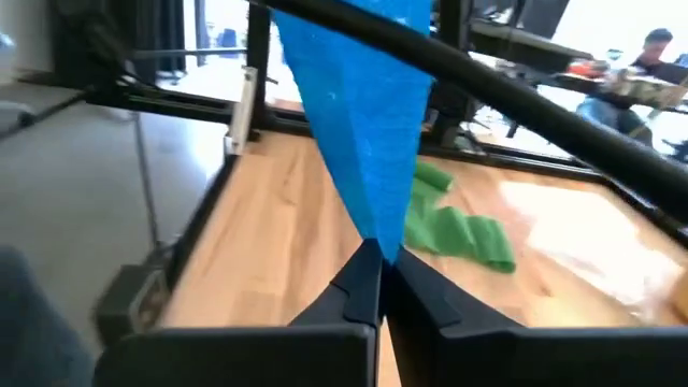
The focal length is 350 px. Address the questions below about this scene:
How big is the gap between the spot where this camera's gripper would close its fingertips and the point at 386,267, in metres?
0.02

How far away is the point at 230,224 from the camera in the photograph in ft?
1.29

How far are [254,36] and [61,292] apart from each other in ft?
3.52

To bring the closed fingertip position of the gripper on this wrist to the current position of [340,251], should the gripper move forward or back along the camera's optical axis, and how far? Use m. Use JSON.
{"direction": "forward", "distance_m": 0.285}

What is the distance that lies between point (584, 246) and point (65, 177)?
1.92 m

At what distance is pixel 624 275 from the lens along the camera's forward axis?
450 millimetres

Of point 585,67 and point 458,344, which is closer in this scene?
point 458,344

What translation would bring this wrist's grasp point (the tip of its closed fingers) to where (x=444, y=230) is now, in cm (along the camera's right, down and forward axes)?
(11.3, 2.9, 34.6)

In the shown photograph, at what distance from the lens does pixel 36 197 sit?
1.39 m

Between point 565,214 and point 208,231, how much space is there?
0.55m

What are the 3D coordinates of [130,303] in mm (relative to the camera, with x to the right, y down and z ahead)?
(-147, 73, 230)

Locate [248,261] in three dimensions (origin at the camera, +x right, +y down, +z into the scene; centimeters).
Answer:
(-10.4, 6.9, 35.3)

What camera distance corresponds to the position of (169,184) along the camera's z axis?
1.63 meters

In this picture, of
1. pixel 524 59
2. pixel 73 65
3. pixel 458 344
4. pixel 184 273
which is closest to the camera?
pixel 458 344

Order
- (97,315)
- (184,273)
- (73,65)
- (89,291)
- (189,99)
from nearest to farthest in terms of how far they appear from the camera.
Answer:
(97,315) < (184,273) < (189,99) < (89,291) < (73,65)

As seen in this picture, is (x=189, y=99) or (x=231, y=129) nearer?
(x=231, y=129)

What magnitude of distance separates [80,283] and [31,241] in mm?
295

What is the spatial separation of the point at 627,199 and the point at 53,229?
5.768 ft

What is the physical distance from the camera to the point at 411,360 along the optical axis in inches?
2.85

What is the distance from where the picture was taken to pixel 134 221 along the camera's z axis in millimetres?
1383

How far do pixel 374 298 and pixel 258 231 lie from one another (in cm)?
34.4

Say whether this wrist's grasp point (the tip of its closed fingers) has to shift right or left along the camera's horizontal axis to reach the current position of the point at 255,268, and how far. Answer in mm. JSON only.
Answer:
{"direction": "left", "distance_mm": 106}

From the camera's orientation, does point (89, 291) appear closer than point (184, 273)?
No

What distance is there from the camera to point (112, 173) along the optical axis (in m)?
1.62

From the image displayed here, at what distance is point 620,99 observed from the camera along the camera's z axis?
2039 mm

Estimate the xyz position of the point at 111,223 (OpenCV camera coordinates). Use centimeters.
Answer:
(-94.4, 11.3, 135.4)

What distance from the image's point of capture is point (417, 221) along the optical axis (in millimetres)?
455
